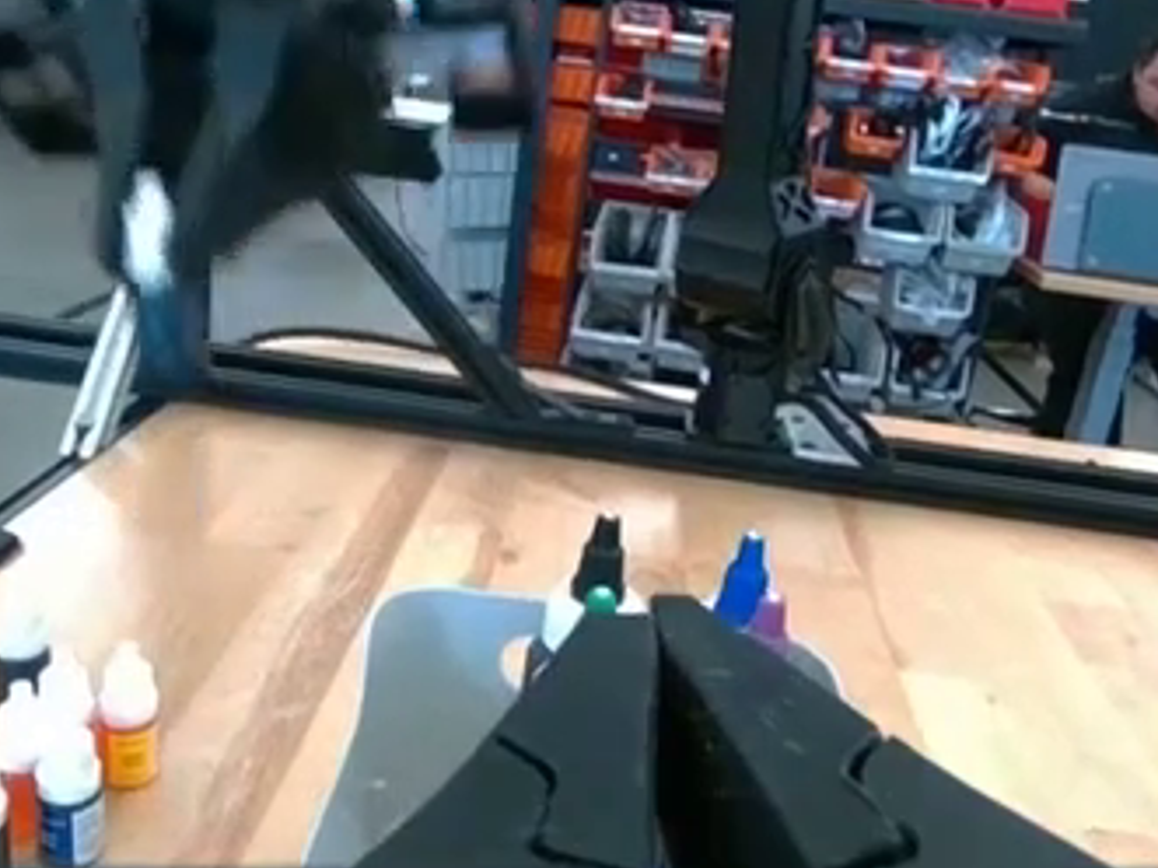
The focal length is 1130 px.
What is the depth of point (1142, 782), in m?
0.441
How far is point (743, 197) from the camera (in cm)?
64.7
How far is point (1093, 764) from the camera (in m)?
0.450
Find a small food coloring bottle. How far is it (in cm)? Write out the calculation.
Position in the image: (131, 684)
Endpoints: (129, 645), (129, 789)
Size in pixels = 789 - 645 = 144 px
Physical size ~ 4.7 cm
Depth = focal length * physical size / size in pixels = 1130 * 4.7 / 144 = 36.9 cm
